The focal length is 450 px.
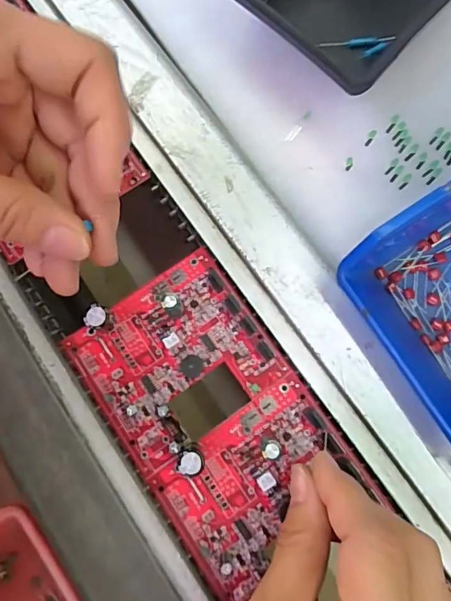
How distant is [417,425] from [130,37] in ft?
0.902

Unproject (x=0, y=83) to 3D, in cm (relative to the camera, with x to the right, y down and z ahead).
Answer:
(-7.1, -6.9, 13.6)

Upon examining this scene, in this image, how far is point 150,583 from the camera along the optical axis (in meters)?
0.220

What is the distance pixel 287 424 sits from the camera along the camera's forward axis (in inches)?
9.56

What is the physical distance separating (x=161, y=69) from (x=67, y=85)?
0.141 metres

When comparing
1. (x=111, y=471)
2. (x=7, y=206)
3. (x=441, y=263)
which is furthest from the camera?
(x=441, y=263)

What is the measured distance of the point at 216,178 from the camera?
25.0cm

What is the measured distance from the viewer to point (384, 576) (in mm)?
155

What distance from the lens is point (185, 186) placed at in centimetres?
25.3

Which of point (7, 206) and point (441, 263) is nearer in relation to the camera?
point (7, 206)

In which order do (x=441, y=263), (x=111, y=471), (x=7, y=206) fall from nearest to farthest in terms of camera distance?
(x=7, y=206), (x=111, y=471), (x=441, y=263)

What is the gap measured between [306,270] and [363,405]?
0.244 feet

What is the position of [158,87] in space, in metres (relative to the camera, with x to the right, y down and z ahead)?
(-0.040, -0.128, 0.258)

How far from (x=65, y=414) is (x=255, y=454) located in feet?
0.326

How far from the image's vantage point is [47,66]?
0.133 m

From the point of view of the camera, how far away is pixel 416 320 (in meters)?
0.254

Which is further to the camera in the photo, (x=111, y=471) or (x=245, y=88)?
(x=245, y=88)

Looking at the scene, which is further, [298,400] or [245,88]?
[245,88]

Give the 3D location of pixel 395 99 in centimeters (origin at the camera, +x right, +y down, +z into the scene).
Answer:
(10.3, -12.2, 26.3)

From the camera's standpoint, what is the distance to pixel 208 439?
0.241 m

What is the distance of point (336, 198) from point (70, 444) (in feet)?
0.644

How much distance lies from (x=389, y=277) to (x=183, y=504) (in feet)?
0.540

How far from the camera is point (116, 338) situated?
0.248 meters
